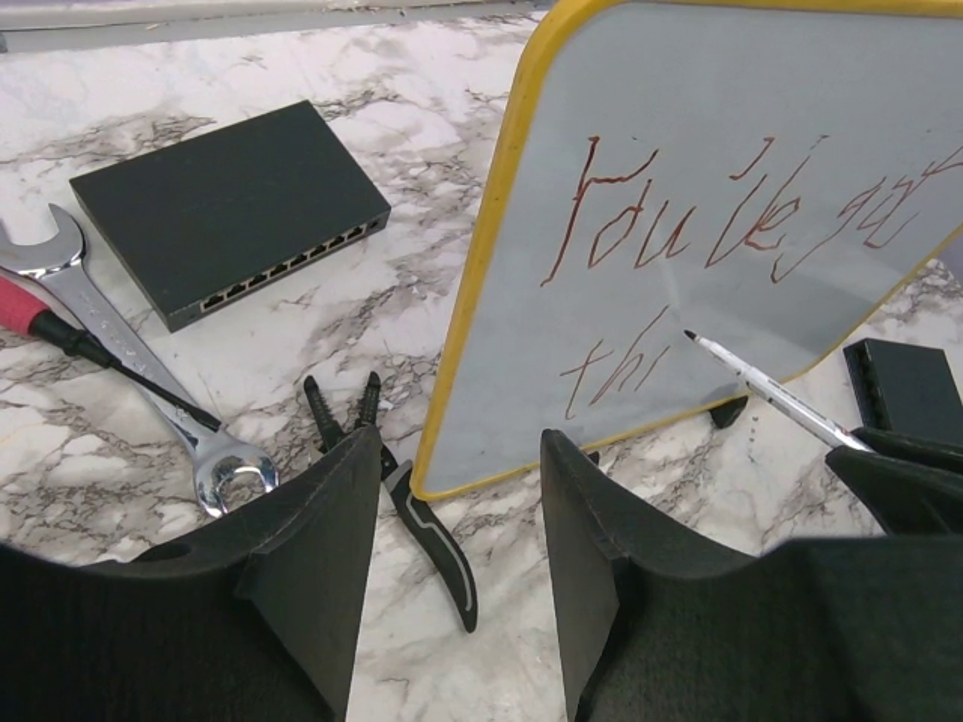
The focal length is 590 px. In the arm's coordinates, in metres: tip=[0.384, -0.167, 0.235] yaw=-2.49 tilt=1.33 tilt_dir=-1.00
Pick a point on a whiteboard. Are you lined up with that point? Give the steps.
Whiteboard: at (730, 173)
Where the gripper would land if lowered vertically: (351, 554)
Error right in the picture ≈ 0.097 m
Error up in the picture ≈ 0.109 m
Picture right, in the arm's axes = (cos(yaw), sin(yaw)) = (cos(-2.49), sin(-2.49)) = (-0.795, -0.606)
Picture up, in the arm's axes = (-sin(yaw), cos(yaw)) = (0.606, -0.795)
Move = error right × picture right + error up × picture up = 0.097 × (-0.795, -0.606) + 0.109 × (0.606, -0.795) = (-0.011, -0.145) m
New position = tip + move = (0.384, -0.167) + (-0.011, -0.145) = (0.373, -0.312) m
Length of the move = √((-0.011)² + (-0.145)²) = 0.145 m
Lined up (within 0.02 m)? 0.145 ≥ 0.02, so no
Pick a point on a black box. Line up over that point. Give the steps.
Black box: at (215, 214)
Where the gripper would land if lowered vertically: (351, 554)
Error right in the picture ≈ -0.105 m
Error up in the picture ≈ 0.189 m
Picture right, in the arm's axes = (cos(yaw), sin(yaw)) = (cos(-2.49), sin(-2.49)) = (-0.795, -0.606)
Picture up, in the arm's axes = (-sin(yaw), cos(yaw)) = (0.606, -0.795)
Move = error right × picture right + error up × picture up = -0.105 × (-0.795, -0.606) + 0.189 × (0.606, -0.795) = (0.198, -0.087) m
New position = tip + move = (0.384, -0.167) + (0.198, -0.087) = (0.582, -0.254) m
Length of the move = √(0.198² + (-0.087)²) = 0.216 m
Lined up already (within 0.02 m)? 0.216 ≥ 0.02, so no
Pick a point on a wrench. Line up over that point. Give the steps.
Wrench: at (51, 263)
Where the gripper would land if lowered vertically: (351, 554)
Error right in the picture ≈ -0.184 m
Error up in the picture ≈ 0.146 m
Picture right, in the arm's axes = (cos(yaw), sin(yaw)) = (cos(-2.49), sin(-2.49)) = (-0.795, -0.606)
Picture up, in the arm's axes = (-sin(yaw), cos(yaw)) = (0.606, -0.795)
Move = error right × picture right + error up × picture up = -0.184 × (-0.795, -0.606) + 0.146 × (0.606, -0.795) = (0.235, -0.005) m
New position = tip + move = (0.384, -0.167) + (0.235, -0.005) = (0.619, -0.172) m
Length of the move = √(0.235² + (-0.005)²) = 0.235 m
Lined up already (within 0.02 m)? 0.235 ≥ 0.02, so no
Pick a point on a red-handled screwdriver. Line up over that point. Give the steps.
Red-handled screwdriver: at (24, 315)
Where the gripper would land if lowered vertically: (351, 554)
Error right in the picture ≈ -0.184 m
Error up in the picture ≈ 0.109 m
Picture right, in the arm's axes = (cos(yaw), sin(yaw)) = (cos(-2.49), sin(-2.49)) = (-0.795, -0.606)
Picture up, in the arm's axes = (-sin(yaw), cos(yaw)) = (0.606, -0.795)
Move = error right × picture right + error up × picture up = -0.184 × (-0.795, -0.606) + 0.109 × (0.606, -0.795) = (0.212, 0.025) m
New position = tip + move = (0.384, -0.167) + (0.212, 0.025) = (0.596, -0.142) m
Length of the move = √(0.212² + 0.025²) = 0.213 m
Lined up already (within 0.02 m)? 0.213 ≥ 0.02, so no
